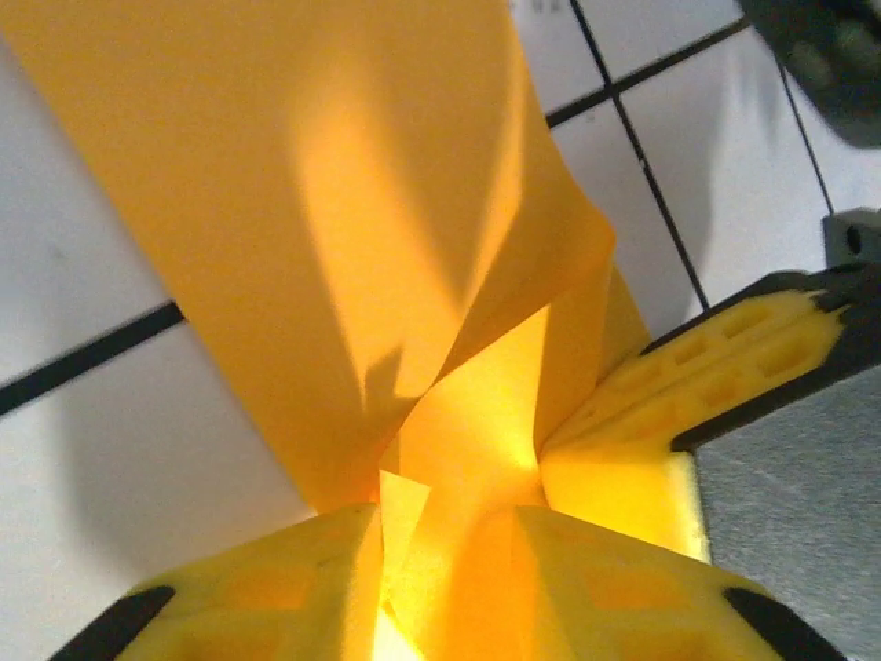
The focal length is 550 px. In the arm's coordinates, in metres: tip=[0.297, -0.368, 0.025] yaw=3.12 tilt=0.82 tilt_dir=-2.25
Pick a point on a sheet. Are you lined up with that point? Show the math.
Sheet: pixel (317, 207)
Going straight down, the gripper lands at: (412, 521)
Offset right in the picture ≈ -0.021 m
Offset up in the picture ≈ 0.059 m
Picture right, in the arm's axes = (cos(yaw), sin(yaw)) = (cos(3.12), sin(3.12)) = (-1.000, 0.022)
Picture up, in the arm's axes = (-sin(yaw), cos(yaw)) = (-0.022, -1.000)
Move = offset right × picture right + offset up × picture up = -0.021 × (-1.000, 0.022) + 0.059 × (-0.022, -1.000) = (0.020, -0.059) m
Target = tip + move = (0.297, -0.368) + (0.020, -0.059) = (0.317, -0.427) m
Distance to move = √(0.020² + (-0.059)²) = 0.062 m
Lined up (within 0.02 m)? 0.062 ≥ 0.02, so no
